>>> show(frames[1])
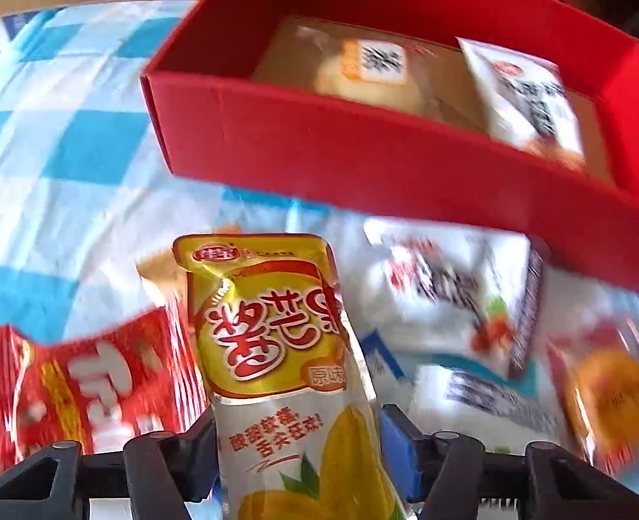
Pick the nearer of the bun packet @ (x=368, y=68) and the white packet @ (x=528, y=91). bun packet
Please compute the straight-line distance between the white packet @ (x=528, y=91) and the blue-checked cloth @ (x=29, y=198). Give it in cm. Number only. 29.7
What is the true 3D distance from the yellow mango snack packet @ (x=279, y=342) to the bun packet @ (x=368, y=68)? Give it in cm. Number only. 14.1
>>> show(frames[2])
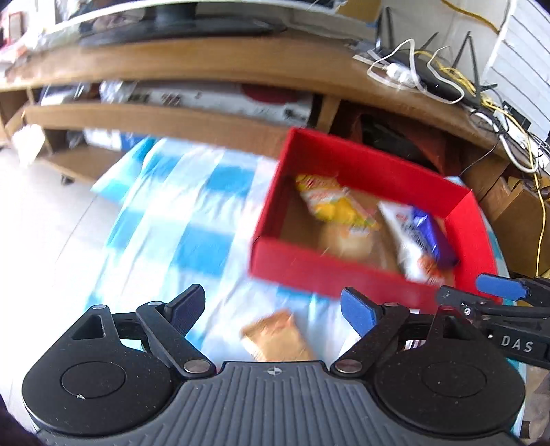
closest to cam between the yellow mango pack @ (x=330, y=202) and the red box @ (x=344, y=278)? red box
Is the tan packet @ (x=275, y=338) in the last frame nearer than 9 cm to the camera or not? No.
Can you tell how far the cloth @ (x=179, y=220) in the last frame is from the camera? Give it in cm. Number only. 27.2
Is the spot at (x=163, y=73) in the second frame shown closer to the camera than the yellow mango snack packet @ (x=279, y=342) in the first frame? No.
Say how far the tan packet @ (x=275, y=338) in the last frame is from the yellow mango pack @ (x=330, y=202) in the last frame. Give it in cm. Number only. 14.0
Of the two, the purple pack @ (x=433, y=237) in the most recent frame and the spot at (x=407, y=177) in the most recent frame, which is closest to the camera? purple pack @ (x=433, y=237) in the most recent frame
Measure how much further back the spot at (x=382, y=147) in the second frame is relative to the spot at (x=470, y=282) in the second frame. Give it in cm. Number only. 18.7
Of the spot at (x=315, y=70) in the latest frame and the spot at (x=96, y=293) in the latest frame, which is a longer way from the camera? spot at (x=315, y=70) in the latest frame
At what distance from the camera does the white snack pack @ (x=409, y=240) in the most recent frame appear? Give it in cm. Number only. 27.3
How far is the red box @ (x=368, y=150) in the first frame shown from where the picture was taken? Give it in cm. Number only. 17.6
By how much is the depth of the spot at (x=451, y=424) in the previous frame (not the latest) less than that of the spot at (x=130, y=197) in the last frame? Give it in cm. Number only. 12.7
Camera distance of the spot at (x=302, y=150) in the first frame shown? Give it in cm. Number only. 18.5
